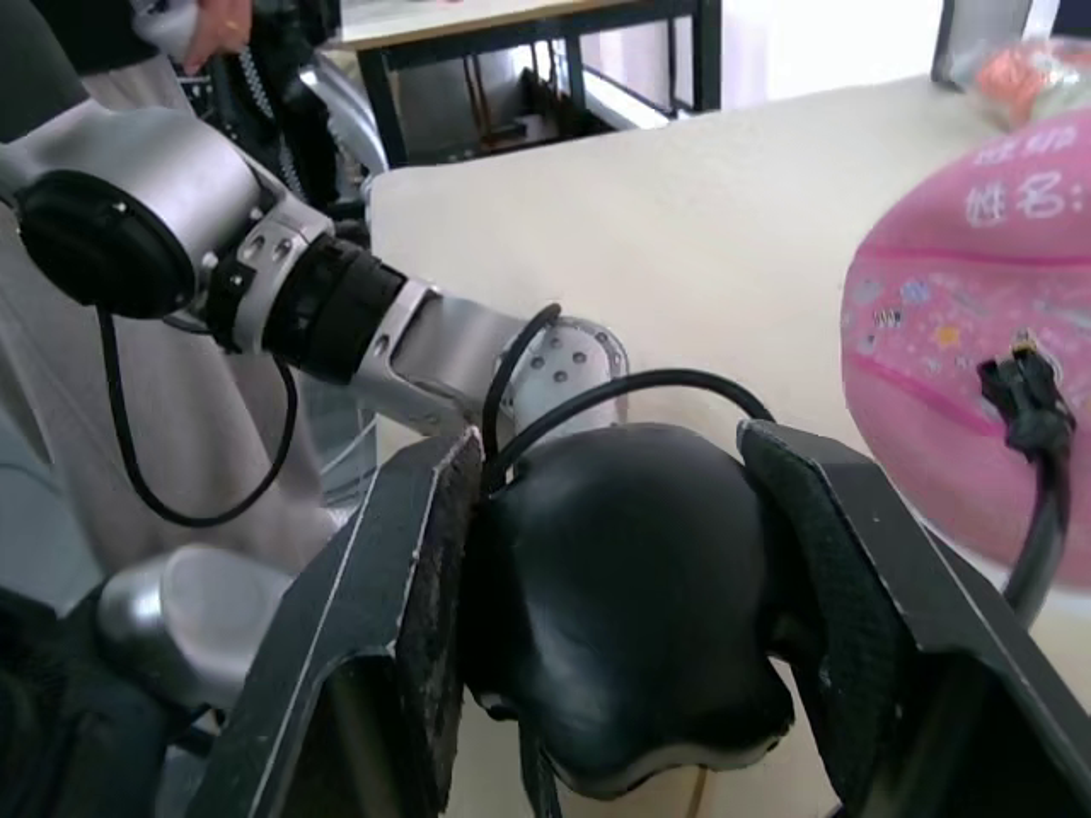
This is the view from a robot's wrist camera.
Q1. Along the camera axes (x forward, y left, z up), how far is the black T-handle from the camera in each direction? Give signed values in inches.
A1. (2.8, -0.3, -0.9)

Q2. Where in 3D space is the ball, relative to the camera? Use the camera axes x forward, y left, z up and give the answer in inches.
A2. (8.6, -5.6, 1.2)

